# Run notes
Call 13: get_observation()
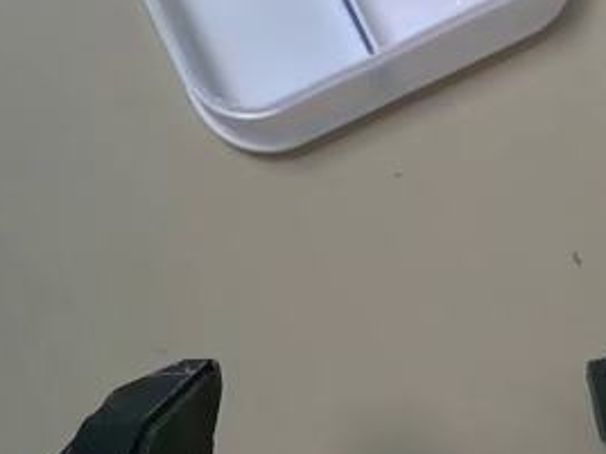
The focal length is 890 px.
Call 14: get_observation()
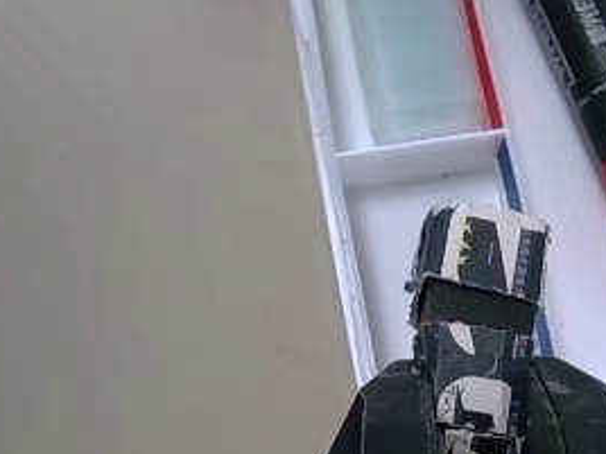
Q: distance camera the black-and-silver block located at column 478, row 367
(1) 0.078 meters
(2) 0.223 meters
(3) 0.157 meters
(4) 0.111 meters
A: 4
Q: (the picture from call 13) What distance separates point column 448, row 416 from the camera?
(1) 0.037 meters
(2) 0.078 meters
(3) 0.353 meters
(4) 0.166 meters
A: 4
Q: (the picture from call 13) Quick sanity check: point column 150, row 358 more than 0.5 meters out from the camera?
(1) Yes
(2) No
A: 2
